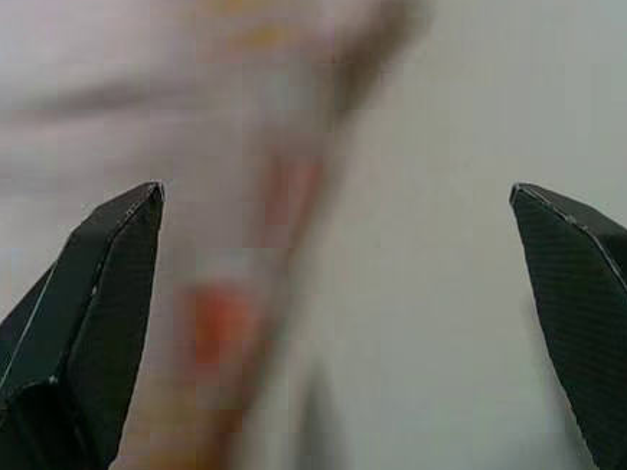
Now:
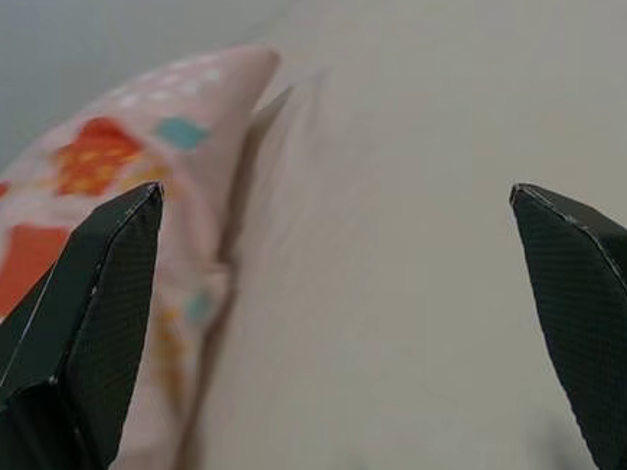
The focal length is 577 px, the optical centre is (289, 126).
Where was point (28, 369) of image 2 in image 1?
on the gripper
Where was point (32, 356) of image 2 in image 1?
on the gripper
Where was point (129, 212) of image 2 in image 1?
on the gripper
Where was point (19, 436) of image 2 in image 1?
on the gripper
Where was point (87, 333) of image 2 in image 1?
on the gripper
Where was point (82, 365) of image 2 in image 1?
on the gripper
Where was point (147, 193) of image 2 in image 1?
on the gripper
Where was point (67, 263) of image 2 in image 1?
on the gripper
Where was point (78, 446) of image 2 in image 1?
on the gripper
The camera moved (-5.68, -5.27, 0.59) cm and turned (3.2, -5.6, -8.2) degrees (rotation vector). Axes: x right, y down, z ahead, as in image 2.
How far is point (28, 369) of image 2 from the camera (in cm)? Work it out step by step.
In image 1: it moves with the camera, so can't triangulate
Depth by eye ≈ 6.7 cm
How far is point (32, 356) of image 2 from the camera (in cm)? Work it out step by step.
In image 1: it moves with the camera, so can't triangulate
Depth by eye ≈ 6.8 cm
